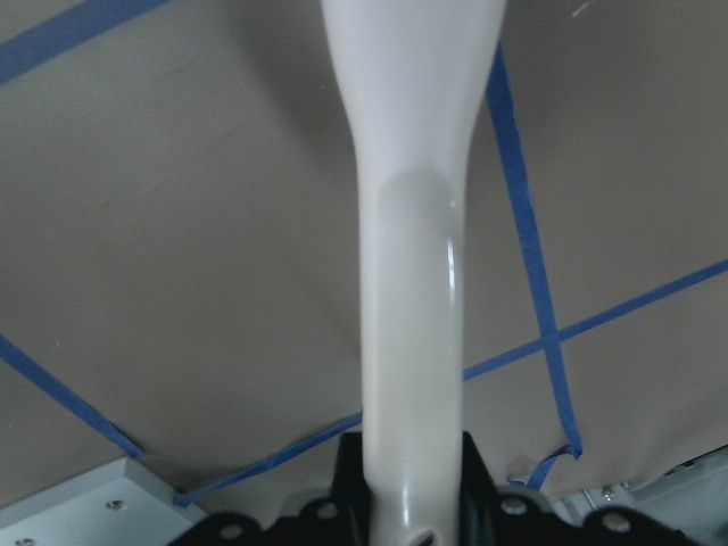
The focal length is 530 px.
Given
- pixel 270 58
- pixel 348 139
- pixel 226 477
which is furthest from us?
pixel 226 477

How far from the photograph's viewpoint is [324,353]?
11.02 inches

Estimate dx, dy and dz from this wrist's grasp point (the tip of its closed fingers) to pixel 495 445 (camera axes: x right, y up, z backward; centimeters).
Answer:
(7.9, -6.2, -21.1)

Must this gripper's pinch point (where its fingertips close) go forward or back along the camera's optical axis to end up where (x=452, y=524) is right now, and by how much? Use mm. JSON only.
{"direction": "back", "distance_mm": 38}

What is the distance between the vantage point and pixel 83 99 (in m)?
0.180

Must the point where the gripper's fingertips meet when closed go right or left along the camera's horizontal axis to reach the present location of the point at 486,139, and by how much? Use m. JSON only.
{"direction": "right", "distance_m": 0.039}

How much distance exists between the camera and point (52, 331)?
0.235 metres

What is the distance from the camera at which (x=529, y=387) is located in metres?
0.338

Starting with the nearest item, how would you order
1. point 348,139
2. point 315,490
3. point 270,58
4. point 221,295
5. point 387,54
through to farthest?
1. point 387,54
2. point 270,58
3. point 348,139
4. point 221,295
5. point 315,490

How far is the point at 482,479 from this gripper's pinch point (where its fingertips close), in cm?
3.8

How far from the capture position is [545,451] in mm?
390

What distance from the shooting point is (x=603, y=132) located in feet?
0.768

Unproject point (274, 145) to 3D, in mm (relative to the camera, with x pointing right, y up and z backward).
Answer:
(-35, 50, -205)

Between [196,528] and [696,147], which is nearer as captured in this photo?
[196,528]

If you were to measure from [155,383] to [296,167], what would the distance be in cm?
13.7

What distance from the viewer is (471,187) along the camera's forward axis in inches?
9.32

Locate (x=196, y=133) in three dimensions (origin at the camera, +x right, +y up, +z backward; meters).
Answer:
(-0.063, 0.052, -0.196)

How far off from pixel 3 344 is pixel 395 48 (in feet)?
0.736

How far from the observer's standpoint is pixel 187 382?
271 millimetres

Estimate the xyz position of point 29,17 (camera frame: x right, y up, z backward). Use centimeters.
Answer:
(-10.5, 8.0, -16.3)

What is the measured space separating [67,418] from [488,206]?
234 millimetres

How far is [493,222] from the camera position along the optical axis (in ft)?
0.824

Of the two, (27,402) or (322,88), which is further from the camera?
(27,402)

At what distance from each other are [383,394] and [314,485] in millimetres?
267

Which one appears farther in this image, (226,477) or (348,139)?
(226,477)

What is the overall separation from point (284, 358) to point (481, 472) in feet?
0.532

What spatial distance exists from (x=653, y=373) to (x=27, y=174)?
376 mm
